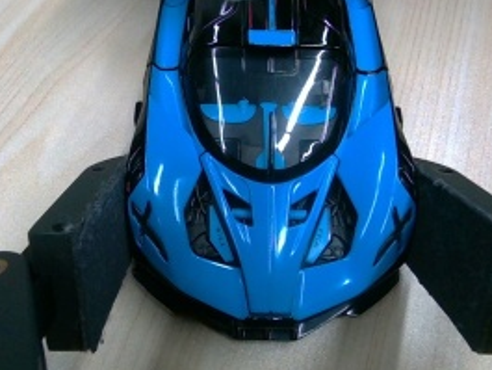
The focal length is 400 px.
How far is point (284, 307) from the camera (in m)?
0.086
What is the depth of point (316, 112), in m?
0.087
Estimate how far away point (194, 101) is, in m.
0.089
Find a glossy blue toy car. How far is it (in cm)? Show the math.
Pixel: (270, 164)
Opposite edges: (131, 142), (400, 131)
Size in pixels = √((400 − 131)² + (142 − 131)²) = 269 px
Physical size ≈ 5.8 cm
Depth = focal length × physical size / size in pixels = 400 × 5.8 / 269 = 8.6 cm
